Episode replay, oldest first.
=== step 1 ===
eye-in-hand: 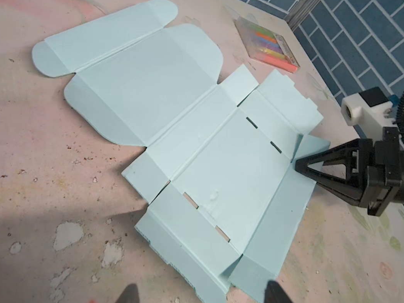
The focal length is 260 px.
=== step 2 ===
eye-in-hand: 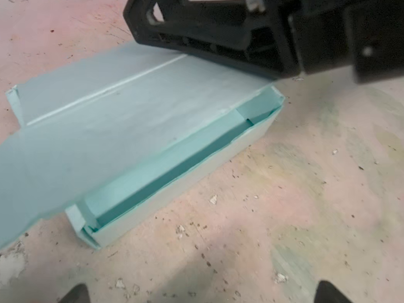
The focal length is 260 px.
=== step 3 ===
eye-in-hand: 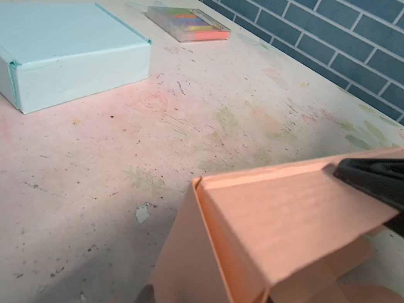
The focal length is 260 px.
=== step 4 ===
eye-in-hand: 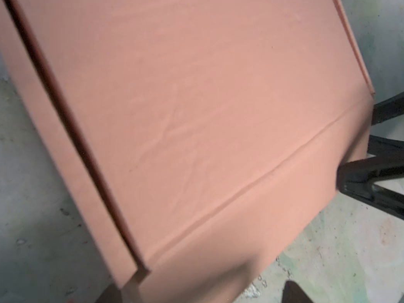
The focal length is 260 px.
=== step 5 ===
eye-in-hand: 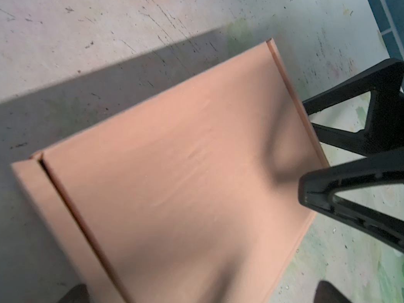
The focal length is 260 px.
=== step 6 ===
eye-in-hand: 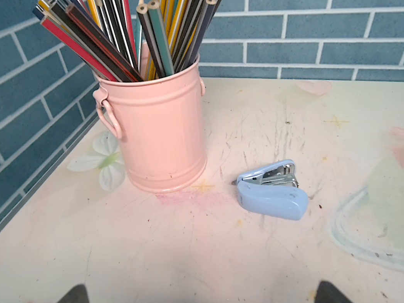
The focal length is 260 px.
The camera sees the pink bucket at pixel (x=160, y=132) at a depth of 230 mm.
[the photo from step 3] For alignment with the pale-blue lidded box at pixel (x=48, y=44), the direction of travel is left.
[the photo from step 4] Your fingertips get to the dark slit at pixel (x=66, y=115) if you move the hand 36 mm left, 62 mm up and 8 mm forward.
